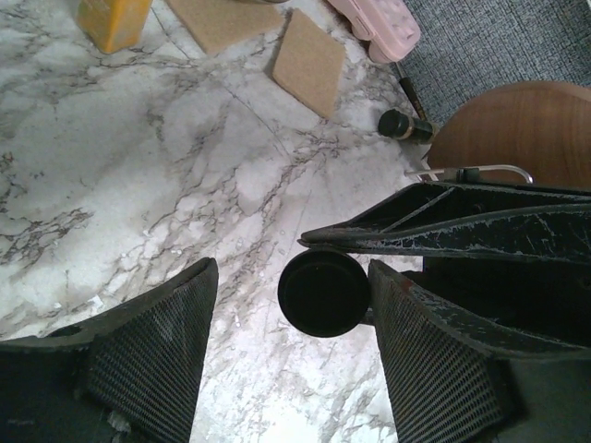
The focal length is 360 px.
From the camera's point of view, is the surface at (355, 64) or the surface at (279, 355) farther away? Answer: surface at (355, 64)
From the camera's point of view, is the surface at (427, 274) or the surface at (222, 155) farther away? Answer: surface at (222, 155)
From the camera's point of view, is the surface at (584, 128) or the surface at (137, 422) farther away? Answer: surface at (584, 128)
the depth at the surface at (30, 390) (mm)? A rough figure will do. Answer: 49
Next, the distance between the surface at (137, 422) and the surface at (30, 390). Report lengths in mm. A rough figure will do. Answer: 34
For the log: distance between the surface at (427, 274) and the surface at (355, 64) (mm)? A rough figure will do. Answer: 482
